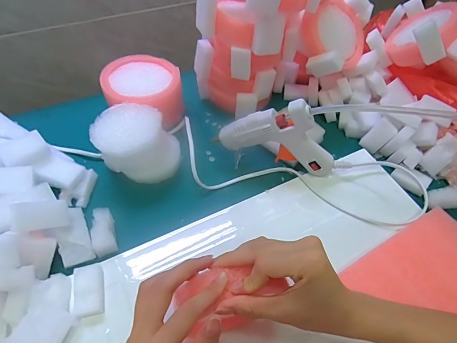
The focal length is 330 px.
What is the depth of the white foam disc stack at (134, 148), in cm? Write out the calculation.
Edge pixels: (91, 142), (179, 142)
True size ≈ 10.9 cm
Size in pixels = 179 - 91 = 88 px
Depth = focal length × true size / size in pixels = 330 × 10.9 / 88 = 40.9 cm
